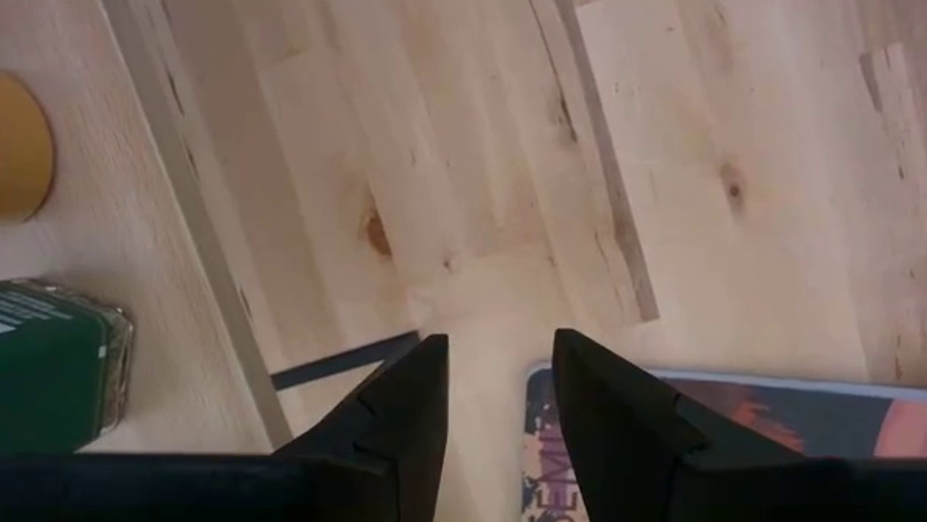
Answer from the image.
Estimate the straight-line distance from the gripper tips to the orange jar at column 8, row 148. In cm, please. 15 centimetres, roughly.
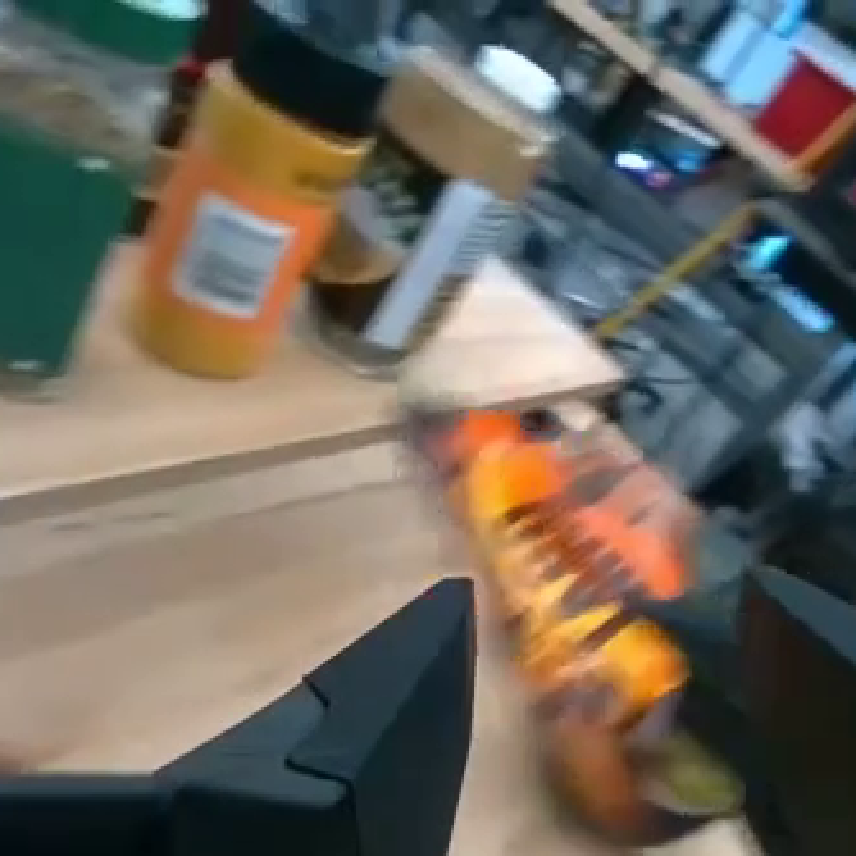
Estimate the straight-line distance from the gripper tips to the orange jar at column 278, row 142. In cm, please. 18 centimetres, roughly.
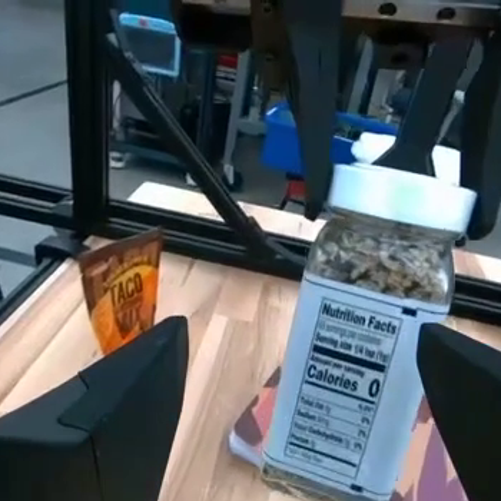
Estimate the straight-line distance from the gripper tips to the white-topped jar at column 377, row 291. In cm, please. 3 centimetres, roughly.
